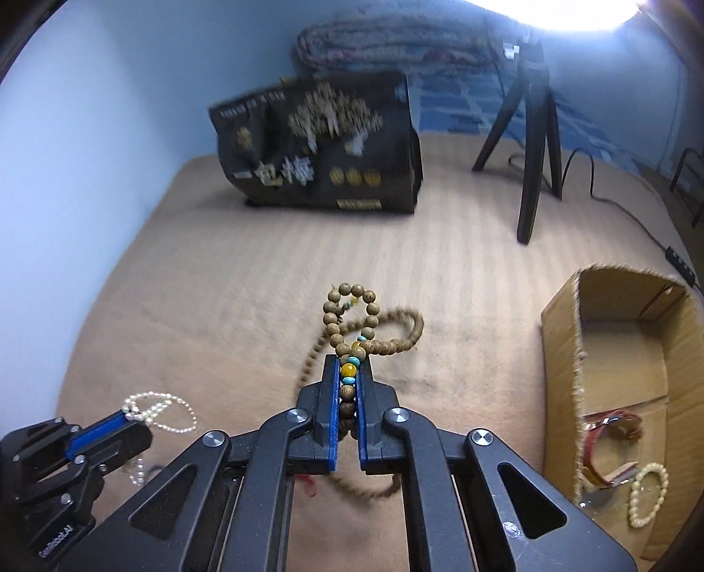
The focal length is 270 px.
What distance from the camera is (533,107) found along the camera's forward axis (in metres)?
0.153

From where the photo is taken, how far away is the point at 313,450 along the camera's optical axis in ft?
0.222

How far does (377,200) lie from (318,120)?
10.1 cm

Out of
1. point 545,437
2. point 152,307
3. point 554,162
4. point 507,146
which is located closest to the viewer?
point 545,437

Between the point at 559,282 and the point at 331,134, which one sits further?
the point at 331,134

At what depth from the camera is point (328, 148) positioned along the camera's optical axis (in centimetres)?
24.0

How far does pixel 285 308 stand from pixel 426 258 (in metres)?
0.132

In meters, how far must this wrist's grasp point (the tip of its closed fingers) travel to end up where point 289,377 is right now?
0.084

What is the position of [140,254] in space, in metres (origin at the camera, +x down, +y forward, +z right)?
(-0.063, 0.346, -0.337)

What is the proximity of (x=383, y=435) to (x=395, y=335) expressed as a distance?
5.00 inches

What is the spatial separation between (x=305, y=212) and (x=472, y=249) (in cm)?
18.7

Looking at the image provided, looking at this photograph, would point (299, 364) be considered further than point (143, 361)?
No

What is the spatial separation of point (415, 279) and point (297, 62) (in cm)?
99.7

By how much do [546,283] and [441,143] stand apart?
0.872 feet

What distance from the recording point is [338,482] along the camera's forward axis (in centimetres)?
14.5

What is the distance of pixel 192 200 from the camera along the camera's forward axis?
39.3cm

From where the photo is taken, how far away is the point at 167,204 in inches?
16.29

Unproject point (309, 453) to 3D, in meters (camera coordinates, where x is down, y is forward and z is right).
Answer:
(0.045, 0.066, -0.010)

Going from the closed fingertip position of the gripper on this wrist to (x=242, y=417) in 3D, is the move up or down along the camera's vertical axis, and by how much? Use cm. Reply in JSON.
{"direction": "down", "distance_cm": 5.9}

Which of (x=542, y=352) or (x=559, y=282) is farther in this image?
(x=559, y=282)

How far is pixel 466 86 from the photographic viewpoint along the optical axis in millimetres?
577

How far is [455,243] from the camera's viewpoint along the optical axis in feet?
0.773

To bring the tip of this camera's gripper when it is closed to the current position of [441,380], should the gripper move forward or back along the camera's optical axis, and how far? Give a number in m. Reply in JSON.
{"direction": "forward", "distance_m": 0.042}

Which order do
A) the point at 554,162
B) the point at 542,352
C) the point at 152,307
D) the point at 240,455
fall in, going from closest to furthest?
the point at 240,455, the point at 542,352, the point at 554,162, the point at 152,307

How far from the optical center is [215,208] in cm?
35.6

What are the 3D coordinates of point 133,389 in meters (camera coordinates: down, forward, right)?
(0.104, 0.212, -0.229)

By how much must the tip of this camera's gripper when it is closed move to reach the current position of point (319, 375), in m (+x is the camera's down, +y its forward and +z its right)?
(0.024, 0.063, -0.021)
